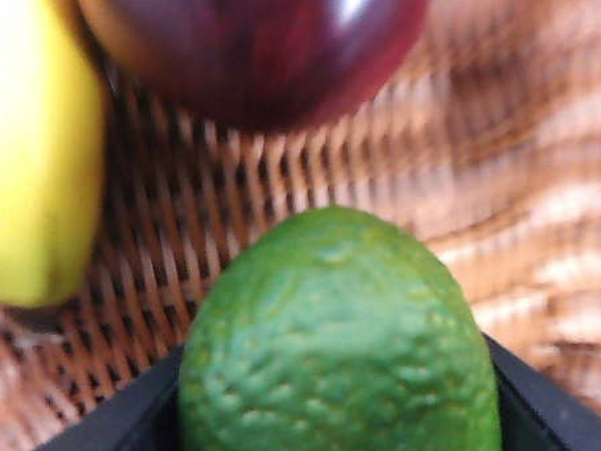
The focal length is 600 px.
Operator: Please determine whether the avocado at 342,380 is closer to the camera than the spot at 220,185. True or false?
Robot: True
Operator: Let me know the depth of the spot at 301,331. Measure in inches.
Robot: Around 3.2 inches
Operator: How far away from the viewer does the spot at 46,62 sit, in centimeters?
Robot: Around 11.5 centimeters
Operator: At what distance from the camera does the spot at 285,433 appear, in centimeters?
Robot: Around 8.0 centimeters
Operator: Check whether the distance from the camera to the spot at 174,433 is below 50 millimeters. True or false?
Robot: False
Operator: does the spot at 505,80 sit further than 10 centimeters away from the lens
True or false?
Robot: True
